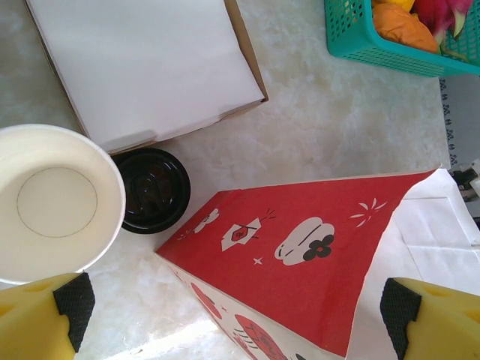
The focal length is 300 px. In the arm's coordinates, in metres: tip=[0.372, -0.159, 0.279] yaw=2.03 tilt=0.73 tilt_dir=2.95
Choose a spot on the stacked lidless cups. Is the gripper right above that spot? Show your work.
Stacked lidless cups: at (52, 202)
Spot straight below the gripper: (122, 234)
Offset right in the picture ≈ -0.066 m
Offset up in the picture ≈ 0.031 m
Picture right, in the arm's axes = (cos(yaw), sin(yaw)) = (cos(2.03), sin(2.03)) = (-0.443, 0.896)
Picture up, in the arm's axes = (-sin(yaw), cos(yaw)) = (-0.896, -0.443)
Move = offset right × picture right + offset up × picture up = -0.066 × (-0.443, 0.896) + 0.031 × (-0.896, -0.443) = (0.001, -0.073) m
Target = tip + move = (0.372, -0.159) + (0.001, -0.073) = (0.373, -0.232) m
Distance to move = √(0.001² + (-0.073)²) = 0.073 m
Lined up (within 0.02 m)? 0.073 ≥ 0.02, so no
